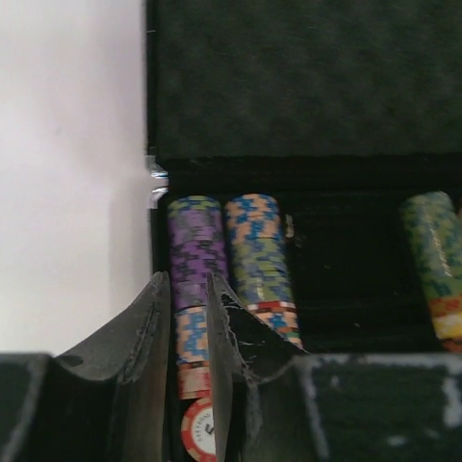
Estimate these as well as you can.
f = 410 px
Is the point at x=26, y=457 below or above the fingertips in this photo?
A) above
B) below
B
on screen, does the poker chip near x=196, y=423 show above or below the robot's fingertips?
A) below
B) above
A
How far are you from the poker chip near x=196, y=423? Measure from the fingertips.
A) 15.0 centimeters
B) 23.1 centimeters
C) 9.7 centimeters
A
